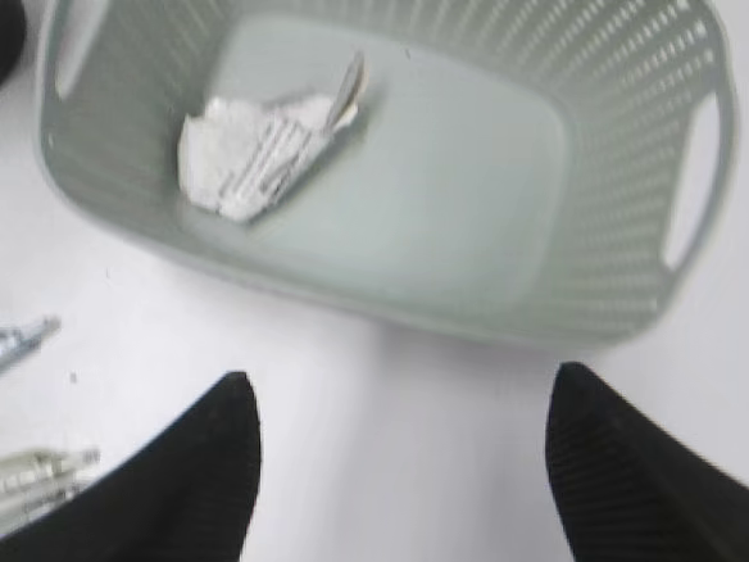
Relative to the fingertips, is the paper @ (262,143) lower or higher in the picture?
The paper @ (262,143) is higher in the picture.
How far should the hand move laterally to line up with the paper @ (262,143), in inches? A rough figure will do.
It's 2 in left.
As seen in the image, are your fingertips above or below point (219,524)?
In the image, the fingertips are above point (219,524).
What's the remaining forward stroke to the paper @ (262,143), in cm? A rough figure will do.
Close to 17 cm.
